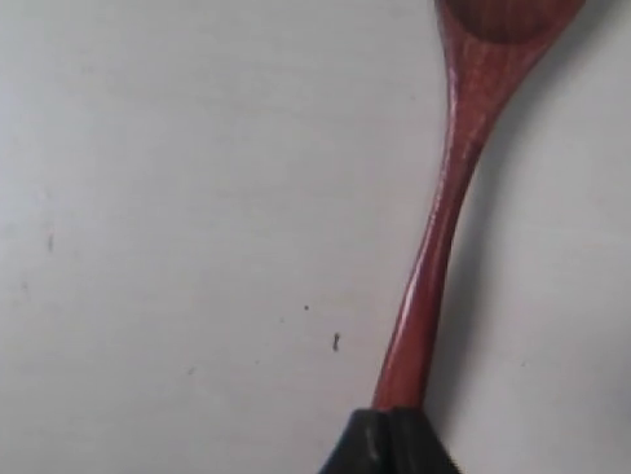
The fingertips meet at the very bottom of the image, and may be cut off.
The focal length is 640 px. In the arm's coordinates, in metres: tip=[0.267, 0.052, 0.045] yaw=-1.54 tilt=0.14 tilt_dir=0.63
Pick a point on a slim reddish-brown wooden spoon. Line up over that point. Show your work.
Slim reddish-brown wooden spoon: at (494, 39)
Going straight down, the gripper lands at: (404, 356)
Gap right in the picture: about 0.018 m
Gap up in the picture: about 0.080 m
Picture right, in the arm's axes = (cos(yaw), sin(yaw)) = (cos(-1.54), sin(-1.54)) = (0.031, -1.000)
Picture up, in the arm's axes = (-sin(yaw), cos(yaw)) = (1.000, 0.031)
Move = gap right * picture right + gap up * picture up = 0.018 * (0.031, -1.000) + 0.080 * (1.000, 0.031) = (0.081, -0.016) m
Goal = tip + move = (0.267, 0.052) + (0.081, -0.016) = (0.348, 0.036) m
Length of the move = sqrt(0.081^2 + (-0.016)^2) = 0.083 m
Lined up before moving (within 0.02 m)? 0.083 >= 0.02, so no
